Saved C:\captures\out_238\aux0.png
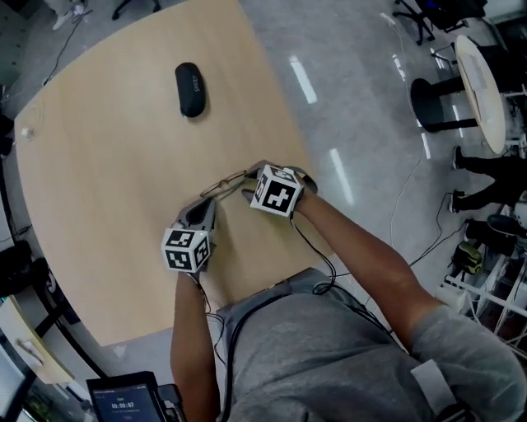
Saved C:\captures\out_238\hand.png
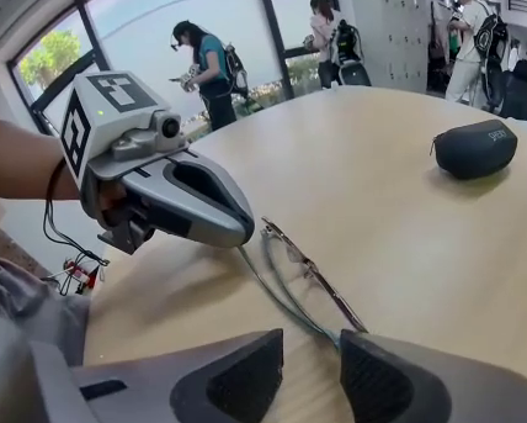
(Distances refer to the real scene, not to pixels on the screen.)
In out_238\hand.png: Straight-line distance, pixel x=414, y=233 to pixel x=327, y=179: 13.8 centimetres.
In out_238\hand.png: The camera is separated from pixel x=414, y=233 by 13.7 centimetres.
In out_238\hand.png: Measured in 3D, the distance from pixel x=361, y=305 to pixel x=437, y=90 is 386.6 centimetres.
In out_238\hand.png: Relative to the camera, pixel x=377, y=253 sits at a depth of 13.8 centimetres.
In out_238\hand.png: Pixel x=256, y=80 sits 204.6 centimetres from the camera.
